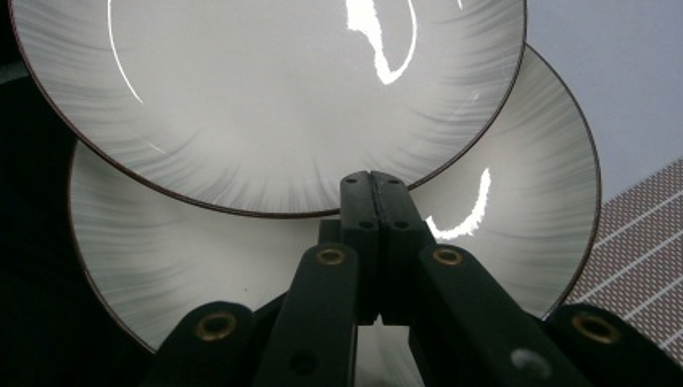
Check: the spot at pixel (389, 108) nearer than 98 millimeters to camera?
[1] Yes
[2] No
2
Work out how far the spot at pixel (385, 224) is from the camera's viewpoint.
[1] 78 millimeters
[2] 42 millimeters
1
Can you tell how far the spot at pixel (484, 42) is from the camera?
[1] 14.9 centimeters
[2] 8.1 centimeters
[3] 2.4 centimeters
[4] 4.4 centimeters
1
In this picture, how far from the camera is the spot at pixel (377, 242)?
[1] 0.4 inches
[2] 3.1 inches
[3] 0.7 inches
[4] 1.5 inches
2
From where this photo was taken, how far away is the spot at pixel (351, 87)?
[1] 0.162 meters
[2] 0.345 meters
1
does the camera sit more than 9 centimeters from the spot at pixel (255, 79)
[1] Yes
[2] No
1
